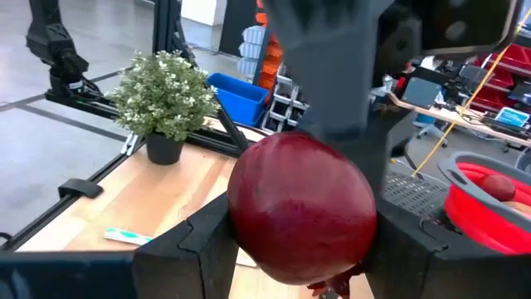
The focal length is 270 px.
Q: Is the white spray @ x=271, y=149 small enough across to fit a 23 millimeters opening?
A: I can't tell, because I don't see any white spray.
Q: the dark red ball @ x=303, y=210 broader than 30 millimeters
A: yes
